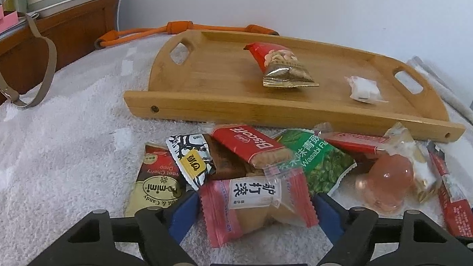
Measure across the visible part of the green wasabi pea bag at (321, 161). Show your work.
True size ~ 4.9 cm
Opposite edges: (301, 129), (336, 183)
Apparent size = sqrt((336 - 301)**2 + (183 - 129)**2) = 64 px
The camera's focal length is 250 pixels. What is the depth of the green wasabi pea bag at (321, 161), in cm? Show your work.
Depth = focal length * true size / apparent size = 250 * 4.9 / 64 = 19.1 cm
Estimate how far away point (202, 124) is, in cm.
22.8
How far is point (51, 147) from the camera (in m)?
0.186
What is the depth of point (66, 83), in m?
0.302
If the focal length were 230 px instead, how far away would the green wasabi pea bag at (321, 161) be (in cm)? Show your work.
Depth = focal length * true size / apparent size = 230 * 4.9 / 64 = 17.6 cm
